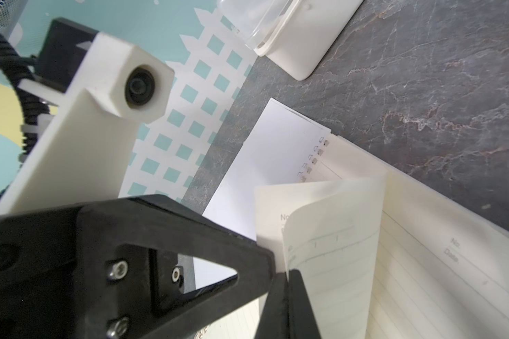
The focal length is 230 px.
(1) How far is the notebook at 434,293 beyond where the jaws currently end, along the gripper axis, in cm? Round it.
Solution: Roughly 2 centimeters.
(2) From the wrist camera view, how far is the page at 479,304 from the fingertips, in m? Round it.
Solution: About 0.09 meters from the page at 479,304.
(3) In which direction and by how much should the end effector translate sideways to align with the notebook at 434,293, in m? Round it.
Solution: It's 0.08 meters to the right.
